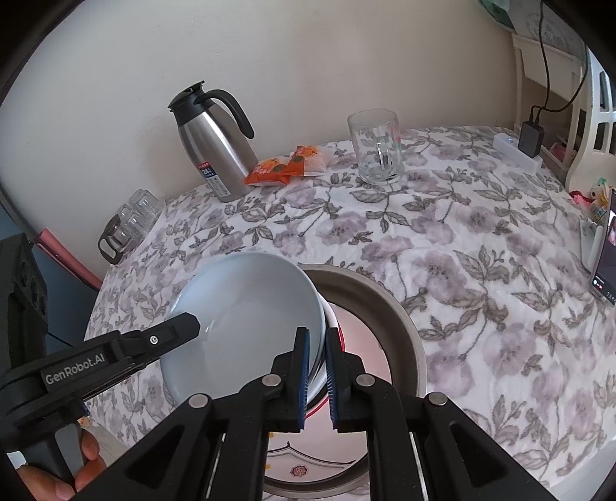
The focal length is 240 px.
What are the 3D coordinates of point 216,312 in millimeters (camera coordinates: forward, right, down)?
(168, -73, 31)

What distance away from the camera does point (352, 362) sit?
93mm

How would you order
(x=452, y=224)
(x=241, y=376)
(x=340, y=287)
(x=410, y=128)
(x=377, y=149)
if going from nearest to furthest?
(x=241, y=376) → (x=340, y=287) → (x=452, y=224) → (x=377, y=149) → (x=410, y=128)

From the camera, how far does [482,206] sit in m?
0.285

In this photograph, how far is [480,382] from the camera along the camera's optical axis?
0.594ft

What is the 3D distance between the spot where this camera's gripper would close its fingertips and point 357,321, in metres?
0.089

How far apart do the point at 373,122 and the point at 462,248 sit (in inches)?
8.95

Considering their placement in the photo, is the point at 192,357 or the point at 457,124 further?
the point at 457,124

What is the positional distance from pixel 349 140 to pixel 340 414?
1.831 feet

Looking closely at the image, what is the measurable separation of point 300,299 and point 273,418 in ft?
0.286

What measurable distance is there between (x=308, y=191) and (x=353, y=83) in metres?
0.295

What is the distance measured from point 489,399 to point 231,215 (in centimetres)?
52.7

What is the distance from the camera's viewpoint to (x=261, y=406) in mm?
64

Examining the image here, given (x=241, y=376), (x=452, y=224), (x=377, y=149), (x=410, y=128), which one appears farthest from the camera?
(x=410, y=128)

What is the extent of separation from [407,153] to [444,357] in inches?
14.93

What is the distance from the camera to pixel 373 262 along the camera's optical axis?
298mm

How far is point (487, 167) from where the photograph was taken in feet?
1.052

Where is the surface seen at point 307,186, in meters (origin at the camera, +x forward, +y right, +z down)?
(0.428, -0.009, -0.162)

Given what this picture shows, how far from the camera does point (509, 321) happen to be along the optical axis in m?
0.198

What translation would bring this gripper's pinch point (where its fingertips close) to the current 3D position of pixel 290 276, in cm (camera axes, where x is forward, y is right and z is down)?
(1.9, -1.5, -3.4)

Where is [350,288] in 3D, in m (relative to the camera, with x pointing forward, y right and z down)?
(0.235, 0.039, 0.017)

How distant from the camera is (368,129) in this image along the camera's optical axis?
0.300 m

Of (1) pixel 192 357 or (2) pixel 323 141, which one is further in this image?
(2) pixel 323 141

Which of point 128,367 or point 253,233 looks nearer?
point 128,367

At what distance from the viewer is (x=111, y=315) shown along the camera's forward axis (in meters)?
0.456

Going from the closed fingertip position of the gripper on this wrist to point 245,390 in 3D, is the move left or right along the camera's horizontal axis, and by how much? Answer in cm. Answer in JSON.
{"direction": "left", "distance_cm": 2.4}

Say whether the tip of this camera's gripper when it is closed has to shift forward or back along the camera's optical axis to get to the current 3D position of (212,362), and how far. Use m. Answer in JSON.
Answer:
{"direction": "forward", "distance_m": 0.019}
